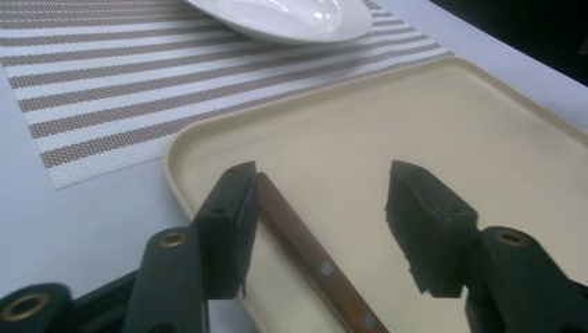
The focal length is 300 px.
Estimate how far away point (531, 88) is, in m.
0.397
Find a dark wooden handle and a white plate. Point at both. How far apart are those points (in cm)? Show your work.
Dark wooden handle: at (305, 250), depth ≈ 14.2 cm
White plate: at (276, 21), depth ≈ 31.6 cm
Gap in the image plane ≈ 19.4 cm
Depth gap = 31.6 - 14.2 = 17.4 cm
Straight-line distance = sqrt(gap in the image plane^2 + depth gap^2) = sqrt(19.4^2 + 17.4^2) = 26.1 cm
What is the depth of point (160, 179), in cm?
16.1
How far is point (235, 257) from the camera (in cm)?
7.3
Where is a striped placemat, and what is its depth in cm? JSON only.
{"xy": [125, 68], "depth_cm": 21.2}
